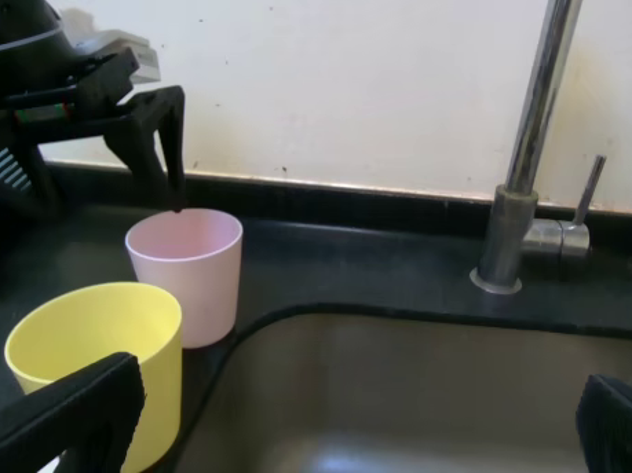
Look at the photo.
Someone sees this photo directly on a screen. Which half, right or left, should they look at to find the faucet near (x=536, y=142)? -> right
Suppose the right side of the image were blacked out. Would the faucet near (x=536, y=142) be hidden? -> yes
